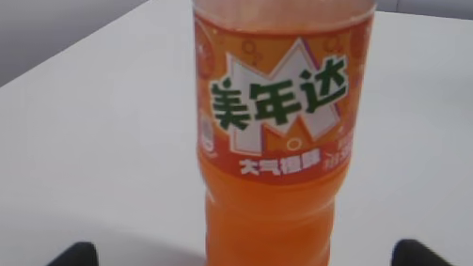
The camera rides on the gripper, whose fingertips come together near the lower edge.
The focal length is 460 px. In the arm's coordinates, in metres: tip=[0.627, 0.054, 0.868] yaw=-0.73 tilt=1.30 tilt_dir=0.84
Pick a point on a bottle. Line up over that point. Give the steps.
Bottle: at (276, 211)
Going straight down, the gripper lands: below the image
Error right in the image ≈ 0.013 m
Error up in the image ≈ 0.040 m
Image right, in the arm's axes = (cos(yaw), sin(yaw)) = (cos(-0.73), sin(-0.73)) = (0.745, -0.667)
Image up, in the arm's axes = (-sin(yaw), cos(yaw)) = (0.667, 0.745)
Move = error right * image right + error up * image up = 0.013 * (0.745, -0.667) + 0.040 * (0.667, 0.745) = (0.036, 0.021) m
Target = tip + move = (0.627, 0.054) + (0.036, 0.021) = (0.663, 0.075) m
Distance to move = sqrt(0.036^2 + 0.021^2) = 0.042 m
Lined up to begin with (within 0.02 m)? 0.042 >= 0.02, so no
